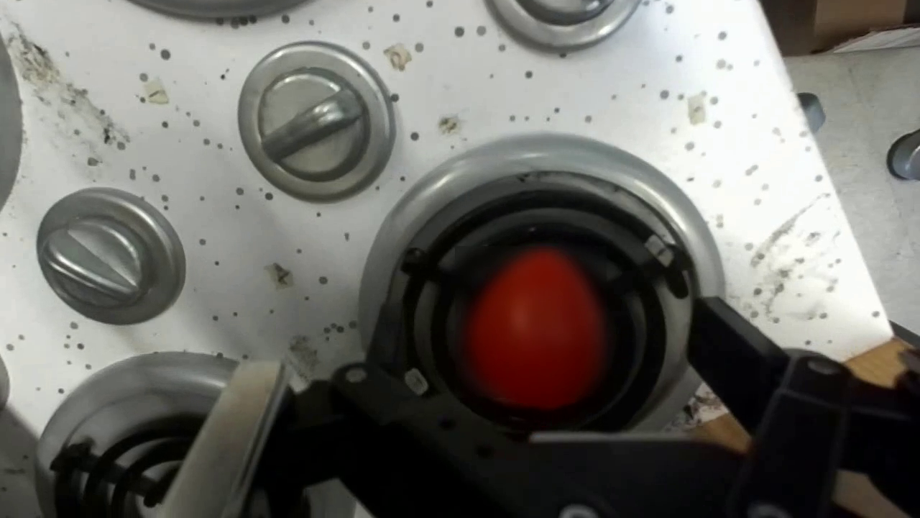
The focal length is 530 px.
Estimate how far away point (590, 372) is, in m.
0.171
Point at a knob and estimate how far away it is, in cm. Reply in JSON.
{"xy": [318, 135], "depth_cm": 17.7}
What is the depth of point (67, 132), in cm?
19.2
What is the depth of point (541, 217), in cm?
17.9
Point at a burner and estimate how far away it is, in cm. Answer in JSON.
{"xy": [605, 211], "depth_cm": 17.9}
